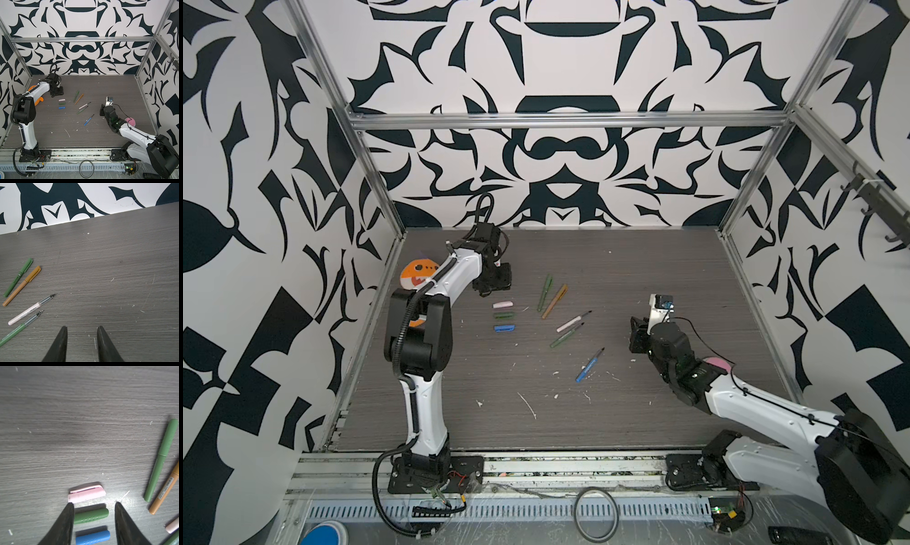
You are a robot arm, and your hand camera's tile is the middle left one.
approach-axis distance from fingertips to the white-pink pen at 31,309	0.122m
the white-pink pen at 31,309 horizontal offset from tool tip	left 0.122m
